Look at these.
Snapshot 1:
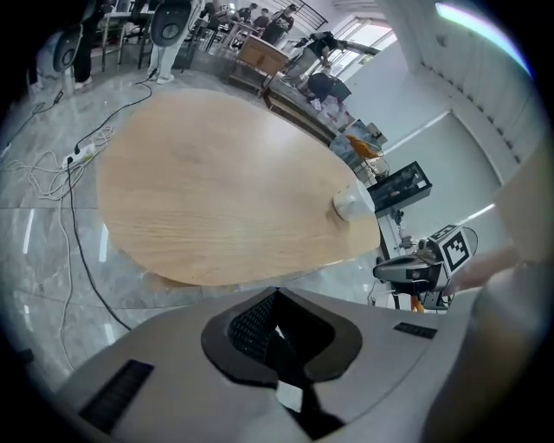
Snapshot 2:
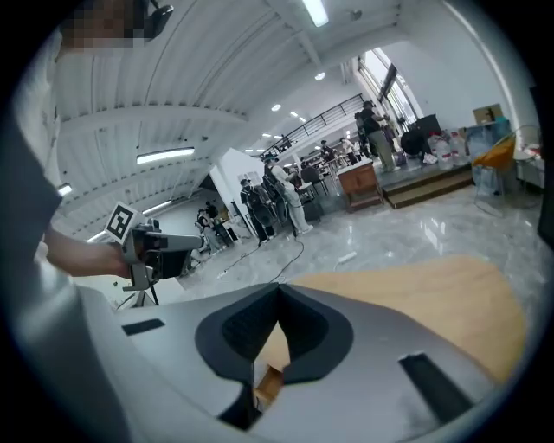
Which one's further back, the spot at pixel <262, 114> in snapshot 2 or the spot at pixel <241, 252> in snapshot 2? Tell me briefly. It's the spot at pixel <241, 252> in snapshot 2.
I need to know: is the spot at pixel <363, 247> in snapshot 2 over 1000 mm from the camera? Yes.
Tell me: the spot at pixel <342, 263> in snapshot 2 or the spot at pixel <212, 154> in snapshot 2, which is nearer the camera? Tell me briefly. The spot at pixel <342, 263> in snapshot 2, by the look of it.
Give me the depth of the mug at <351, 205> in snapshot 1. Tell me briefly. About 335 mm from the camera.
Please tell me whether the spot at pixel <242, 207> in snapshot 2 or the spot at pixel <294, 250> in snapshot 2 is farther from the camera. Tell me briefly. The spot at pixel <242, 207> in snapshot 2 is further.
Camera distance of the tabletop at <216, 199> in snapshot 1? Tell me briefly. About 182 mm from the camera.
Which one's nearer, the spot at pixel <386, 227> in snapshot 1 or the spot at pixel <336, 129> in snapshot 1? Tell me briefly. The spot at pixel <386, 227> in snapshot 1 sits closer.
